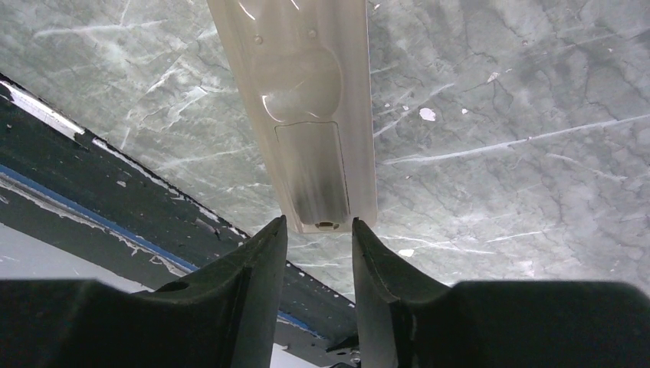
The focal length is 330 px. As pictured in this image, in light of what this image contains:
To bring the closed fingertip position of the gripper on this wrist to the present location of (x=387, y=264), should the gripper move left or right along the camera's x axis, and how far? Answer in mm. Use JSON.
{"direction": "right", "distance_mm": 21}

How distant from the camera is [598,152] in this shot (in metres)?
0.15

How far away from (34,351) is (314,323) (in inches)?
11.77

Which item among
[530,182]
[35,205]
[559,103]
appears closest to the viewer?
[559,103]

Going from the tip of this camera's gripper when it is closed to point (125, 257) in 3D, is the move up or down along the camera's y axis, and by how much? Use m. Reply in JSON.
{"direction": "down", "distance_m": 0.034}

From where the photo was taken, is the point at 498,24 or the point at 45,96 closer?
the point at 498,24

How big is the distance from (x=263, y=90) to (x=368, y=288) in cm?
7.3

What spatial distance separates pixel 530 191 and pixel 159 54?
18.7cm

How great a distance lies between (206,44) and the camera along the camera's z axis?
0.13 metres

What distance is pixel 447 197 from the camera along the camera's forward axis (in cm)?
18.1

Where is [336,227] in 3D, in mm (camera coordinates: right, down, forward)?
(3, 22, 162)

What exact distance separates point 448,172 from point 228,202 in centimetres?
12.3

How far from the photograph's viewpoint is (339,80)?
11.0 cm

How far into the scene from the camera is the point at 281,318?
294mm

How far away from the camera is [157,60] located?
0.438 ft

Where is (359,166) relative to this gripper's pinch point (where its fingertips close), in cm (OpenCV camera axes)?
(1.7, -2.5, -1.0)

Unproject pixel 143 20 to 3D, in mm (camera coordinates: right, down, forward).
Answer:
(-70, -60, 122)

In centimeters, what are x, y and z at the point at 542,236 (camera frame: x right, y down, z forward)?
(12.8, 3.3, 20.0)

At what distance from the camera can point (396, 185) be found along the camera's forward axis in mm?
176

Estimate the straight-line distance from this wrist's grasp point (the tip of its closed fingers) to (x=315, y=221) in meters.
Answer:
0.008

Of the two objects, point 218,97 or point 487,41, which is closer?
point 487,41

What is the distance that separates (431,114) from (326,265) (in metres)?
0.14

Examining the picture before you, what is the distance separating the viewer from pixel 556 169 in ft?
0.54

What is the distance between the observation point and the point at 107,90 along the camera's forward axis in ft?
0.47

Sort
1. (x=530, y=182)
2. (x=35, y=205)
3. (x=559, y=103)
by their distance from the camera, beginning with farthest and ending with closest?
(x=35, y=205) > (x=530, y=182) > (x=559, y=103)

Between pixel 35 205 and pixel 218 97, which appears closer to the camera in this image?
pixel 218 97

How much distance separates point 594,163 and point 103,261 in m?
0.31
